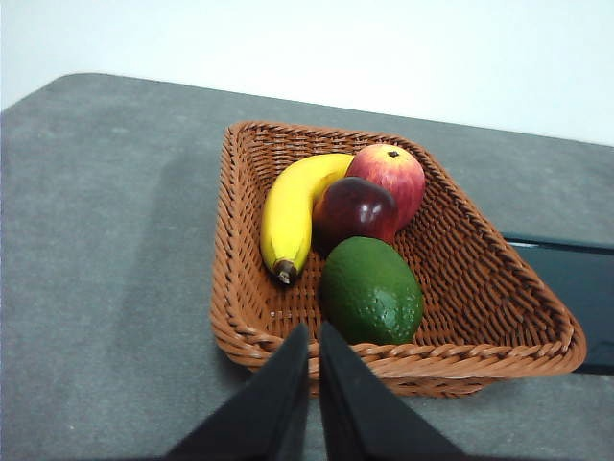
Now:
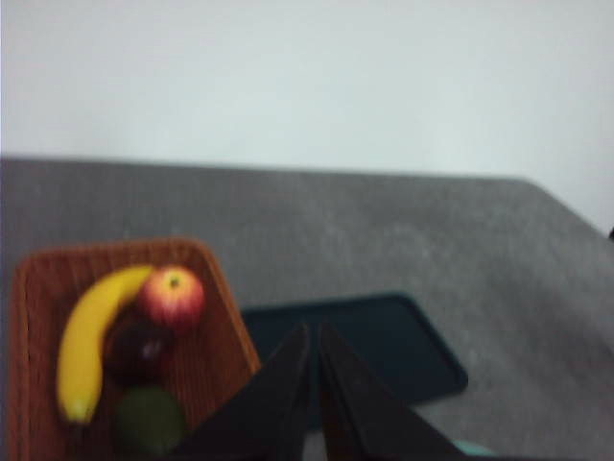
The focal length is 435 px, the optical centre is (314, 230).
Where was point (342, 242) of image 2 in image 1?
[571, 194]
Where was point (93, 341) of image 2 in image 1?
[302, 196]
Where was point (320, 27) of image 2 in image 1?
out of view
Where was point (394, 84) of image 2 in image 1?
out of view
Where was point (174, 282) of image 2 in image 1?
[393, 153]
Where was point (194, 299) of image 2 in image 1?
[416, 173]
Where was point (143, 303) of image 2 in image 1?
[356, 171]
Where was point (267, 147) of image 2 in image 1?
[467, 98]
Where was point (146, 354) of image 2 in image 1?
[364, 212]
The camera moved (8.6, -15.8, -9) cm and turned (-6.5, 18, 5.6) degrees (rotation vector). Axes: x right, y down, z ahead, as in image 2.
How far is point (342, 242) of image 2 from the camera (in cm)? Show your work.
Match in image 1: (571, 194)
Lens distortion: small
With the camera's turn undone = (571, 194) rotated by (6.5, -18, -5.6) degrees = (408, 134)
Disparity in y = 134 - 242 = -108 px
Pixels from centre = 134 - 230 = -96 px
Depth = (focal length * move down - pixels from centre * move ahead) / disparity = (435 * (-15.8) - (-96) * (-9)) / (-108) = (-6873 - 864) / (-108) = -7737 / (-108) = 71.6 cm
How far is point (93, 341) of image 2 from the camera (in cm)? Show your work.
Match in image 1: (302, 196)
Lens distortion: small
With the camera's turn undone = (302, 196) rotated by (6.5, -18, -5.6) degrees = (152, 150)
Disparity in y = 150 - 341 = -191 px
Pixels from centre = 150 - 230 = -80 px
Depth = (focal length * move down - pixels from centre * move ahead) / disparity = (435 * (-15.8) - (-80) * (-9)) / (-191) = (-6873 - 720) / (-191) = -7593 / (-191) = 39.8 cm
